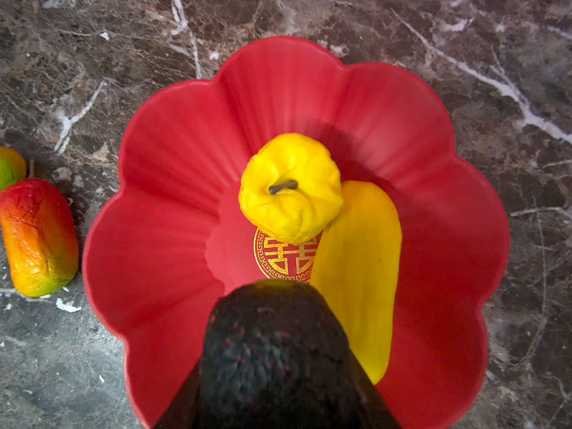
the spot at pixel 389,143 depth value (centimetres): 17.9
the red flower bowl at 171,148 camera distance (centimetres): 16.9
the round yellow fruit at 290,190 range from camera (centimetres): 13.9
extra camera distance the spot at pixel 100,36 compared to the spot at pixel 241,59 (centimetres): 4.9
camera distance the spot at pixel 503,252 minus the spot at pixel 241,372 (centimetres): 9.0
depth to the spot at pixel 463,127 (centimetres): 21.7
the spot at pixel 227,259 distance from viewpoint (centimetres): 19.2
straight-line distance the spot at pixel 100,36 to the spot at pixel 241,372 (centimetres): 28.5
